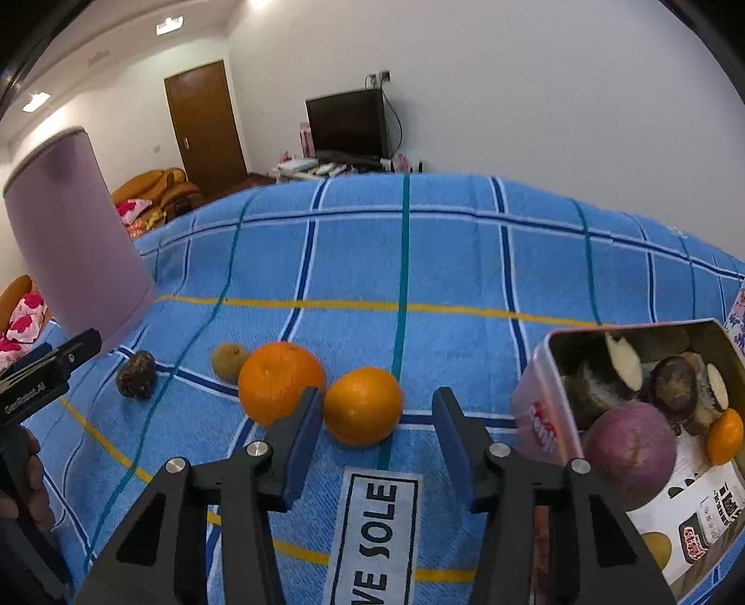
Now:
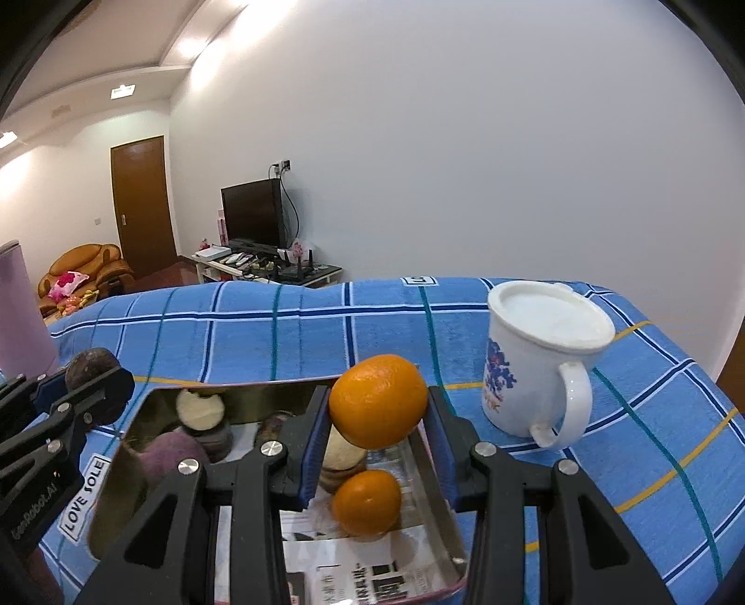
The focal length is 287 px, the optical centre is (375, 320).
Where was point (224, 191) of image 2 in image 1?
[309, 103]
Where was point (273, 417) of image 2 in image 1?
[674, 363]
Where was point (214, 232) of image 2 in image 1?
[294, 146]
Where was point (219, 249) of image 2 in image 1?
[304, 161]
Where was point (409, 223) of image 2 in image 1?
[532, 145]
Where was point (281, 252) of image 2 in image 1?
[385, 161]
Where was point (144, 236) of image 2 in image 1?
[210, 157]
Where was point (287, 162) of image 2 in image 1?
[386, 73]
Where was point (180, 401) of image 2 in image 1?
[611, 350]
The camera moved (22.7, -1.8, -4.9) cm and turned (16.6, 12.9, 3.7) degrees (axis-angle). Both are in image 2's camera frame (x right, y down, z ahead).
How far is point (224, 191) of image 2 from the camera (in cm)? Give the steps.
Same point in image 1: (309, 103)
Lens distortion: too large to triangulate
Depth by eye ≈ 182.4 cm
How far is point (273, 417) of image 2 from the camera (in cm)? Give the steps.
Same point in image 1: (674, 363)
Lens distortion: too large to triangulate
Depth by eye ≈ 17.5 cm
